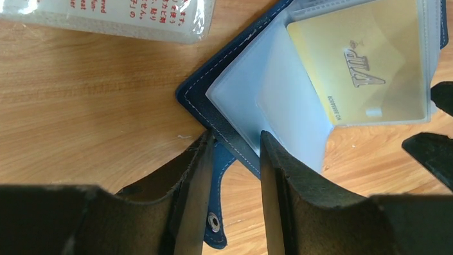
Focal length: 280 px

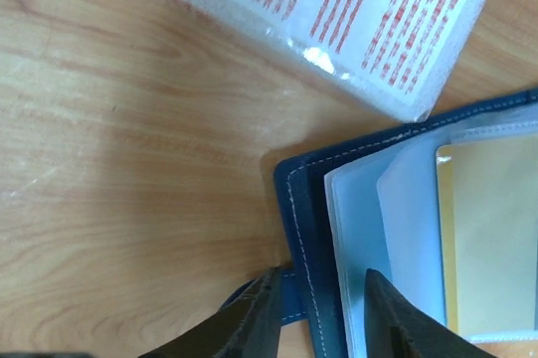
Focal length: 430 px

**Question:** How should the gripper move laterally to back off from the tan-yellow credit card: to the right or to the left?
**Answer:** left

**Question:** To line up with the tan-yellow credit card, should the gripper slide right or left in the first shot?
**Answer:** right

